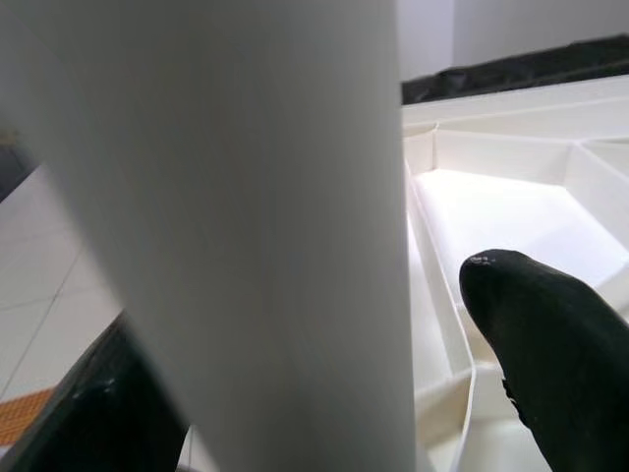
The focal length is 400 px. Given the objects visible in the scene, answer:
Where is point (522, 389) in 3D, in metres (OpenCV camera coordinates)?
(0.040, 0.031, 0.077)

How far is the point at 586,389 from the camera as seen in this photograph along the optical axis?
0.200 ft

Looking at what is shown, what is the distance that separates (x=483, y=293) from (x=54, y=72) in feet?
0.299

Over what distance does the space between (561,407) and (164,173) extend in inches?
2.91

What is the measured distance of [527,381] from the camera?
0.246 ft

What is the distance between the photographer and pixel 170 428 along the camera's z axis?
2.75 inches

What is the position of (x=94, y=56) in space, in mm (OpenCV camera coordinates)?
(-29, -23, 53)

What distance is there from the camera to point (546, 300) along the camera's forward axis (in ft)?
0.235

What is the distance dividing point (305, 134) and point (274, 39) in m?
0.013

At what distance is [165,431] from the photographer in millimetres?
69

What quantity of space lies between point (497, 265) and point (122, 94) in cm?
8.0

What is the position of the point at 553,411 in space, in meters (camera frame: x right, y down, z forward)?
(0.041, 0.031, 0.068)

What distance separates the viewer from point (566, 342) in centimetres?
6.5

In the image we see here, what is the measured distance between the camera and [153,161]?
0.194ft

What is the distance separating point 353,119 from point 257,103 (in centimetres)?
1.5

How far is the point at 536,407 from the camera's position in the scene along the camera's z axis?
7.2cm

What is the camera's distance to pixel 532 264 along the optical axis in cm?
8.4

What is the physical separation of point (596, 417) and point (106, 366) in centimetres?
7.6
